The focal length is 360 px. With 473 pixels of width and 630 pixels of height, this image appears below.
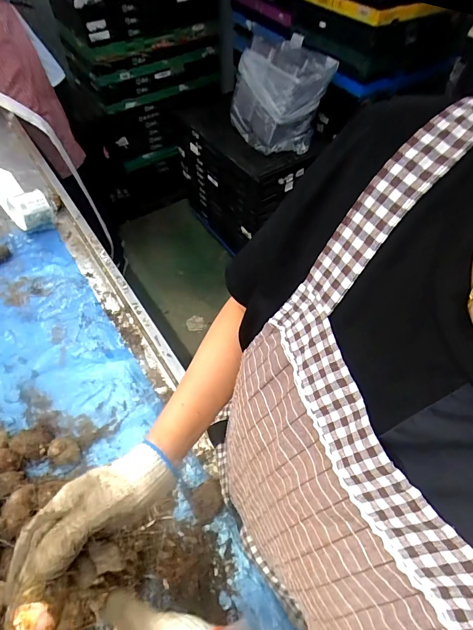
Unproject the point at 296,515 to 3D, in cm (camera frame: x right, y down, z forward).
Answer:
(4.5, 15.1, 26.7)

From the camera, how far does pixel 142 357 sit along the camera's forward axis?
0.64m

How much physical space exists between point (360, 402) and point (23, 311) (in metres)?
0.69

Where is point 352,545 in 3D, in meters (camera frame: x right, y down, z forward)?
(0.075, 0.149, 0.229)

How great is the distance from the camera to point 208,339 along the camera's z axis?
0.43 meters

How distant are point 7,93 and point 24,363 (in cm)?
83.0

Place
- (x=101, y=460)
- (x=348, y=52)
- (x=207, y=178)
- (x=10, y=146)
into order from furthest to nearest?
1. (x=207, y=178)
2. (x=348, y=52)
3. (x=10, y=146)
4. (x=101, y=460)

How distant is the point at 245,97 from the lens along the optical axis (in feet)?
3.82

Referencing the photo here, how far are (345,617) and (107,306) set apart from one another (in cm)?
61.4

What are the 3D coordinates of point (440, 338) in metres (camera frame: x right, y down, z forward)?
(0.104, 0.012, 0.182)

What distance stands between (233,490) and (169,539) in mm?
190

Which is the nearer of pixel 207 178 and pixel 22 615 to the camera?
pixel 22 615

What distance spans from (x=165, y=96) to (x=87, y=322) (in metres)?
1.08

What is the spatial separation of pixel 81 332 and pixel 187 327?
0.92 meters

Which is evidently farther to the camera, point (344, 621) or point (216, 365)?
point (216, 365)

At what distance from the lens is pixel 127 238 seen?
1.74 meters

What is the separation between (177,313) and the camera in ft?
5.26

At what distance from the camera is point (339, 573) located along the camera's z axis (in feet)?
0.77

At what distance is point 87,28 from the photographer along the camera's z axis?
105.7 centimetres

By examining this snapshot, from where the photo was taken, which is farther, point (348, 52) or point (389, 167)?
point (348, 52)

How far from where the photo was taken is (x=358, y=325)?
228 millimetres

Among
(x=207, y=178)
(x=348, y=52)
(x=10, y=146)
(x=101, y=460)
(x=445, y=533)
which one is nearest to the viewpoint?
(x=445, y=533)

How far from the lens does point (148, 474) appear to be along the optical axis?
33.2cm
